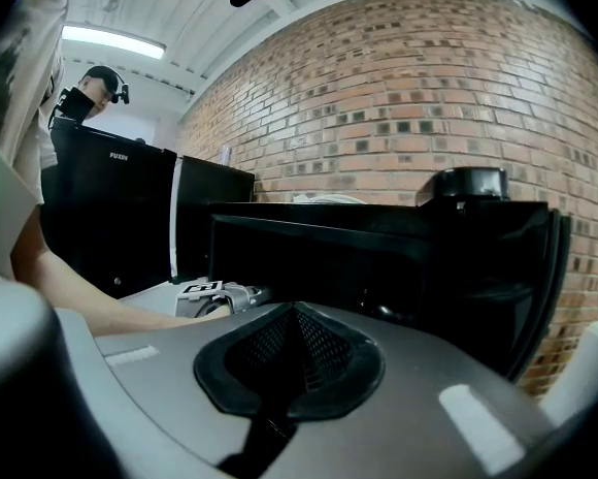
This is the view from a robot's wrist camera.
which farther the surface at <421, 136> vs the surface at <365, 240> = The surface at <421, 136>.
measured depth of the surface at <337, 187> = 52 centimetres.
the surface at <262, 333> camera range = 8 centimetres.
closer to viewer the surface at <336, 234> vs the surface at <318, 147> = The surface at <336, 234>.
the surface at <175, 144> observed depth = 181 centimetres.
